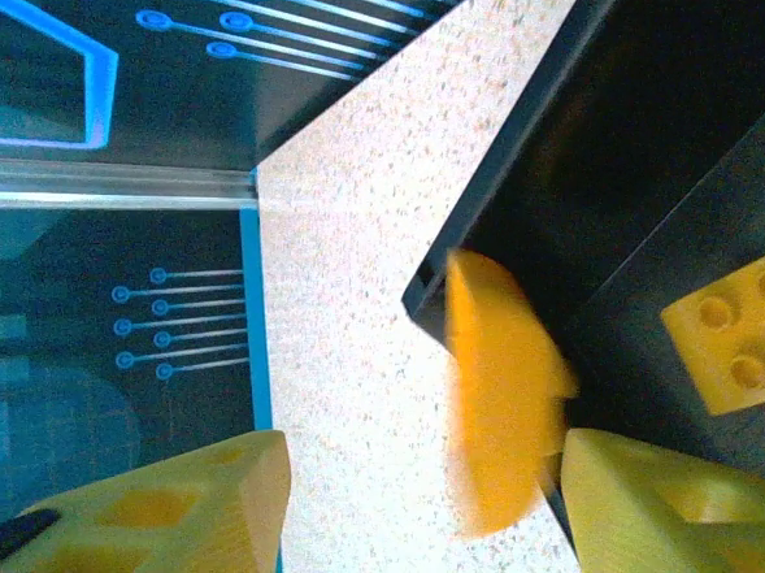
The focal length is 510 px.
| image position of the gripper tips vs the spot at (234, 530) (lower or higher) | higher |
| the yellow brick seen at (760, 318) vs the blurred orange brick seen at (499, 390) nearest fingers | blurred orange brick |
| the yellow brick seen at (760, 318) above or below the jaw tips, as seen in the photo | above |
